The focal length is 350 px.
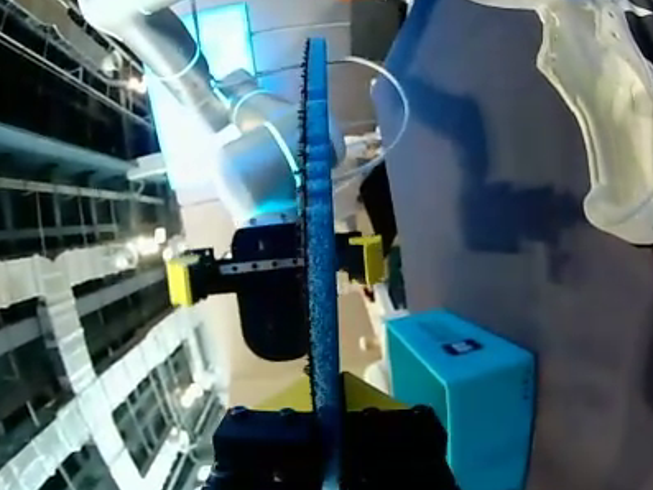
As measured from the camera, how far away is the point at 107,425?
3651mm

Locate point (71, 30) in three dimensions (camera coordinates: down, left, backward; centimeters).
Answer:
(-337.4, 407.4, -359.5)

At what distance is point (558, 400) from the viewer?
0.343 m

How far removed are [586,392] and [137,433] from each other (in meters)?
6.080

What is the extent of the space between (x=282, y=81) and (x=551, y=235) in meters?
2.138

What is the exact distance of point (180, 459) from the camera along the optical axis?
201.27 inches

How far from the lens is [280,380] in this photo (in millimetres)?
2650

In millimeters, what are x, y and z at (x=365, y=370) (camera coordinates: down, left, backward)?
(1003, -311, -2636)

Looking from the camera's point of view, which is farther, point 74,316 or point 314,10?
point 74,316

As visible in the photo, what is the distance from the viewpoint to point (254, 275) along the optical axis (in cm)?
25.9

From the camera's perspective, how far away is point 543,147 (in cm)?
33.2

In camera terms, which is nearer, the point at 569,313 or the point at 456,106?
the point at 569,313

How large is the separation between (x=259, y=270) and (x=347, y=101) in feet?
7.044

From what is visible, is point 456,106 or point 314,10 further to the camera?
point 314,10

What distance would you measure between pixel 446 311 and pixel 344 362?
7.392ft

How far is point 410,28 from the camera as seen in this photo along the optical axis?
0.618 m

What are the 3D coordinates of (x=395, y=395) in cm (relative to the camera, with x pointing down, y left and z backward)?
(35.5, -16.1, -75.5)

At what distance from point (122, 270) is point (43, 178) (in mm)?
2020

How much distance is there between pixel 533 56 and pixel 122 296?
606.8 cm

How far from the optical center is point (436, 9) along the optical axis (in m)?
0.484

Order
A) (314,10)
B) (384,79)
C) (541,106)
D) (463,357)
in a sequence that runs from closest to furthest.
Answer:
(541,106), (463,357), (384,79), (314,10)

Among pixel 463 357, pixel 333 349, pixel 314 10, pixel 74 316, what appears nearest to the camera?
pixel 333 349

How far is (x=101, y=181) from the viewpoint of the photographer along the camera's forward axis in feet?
16.657
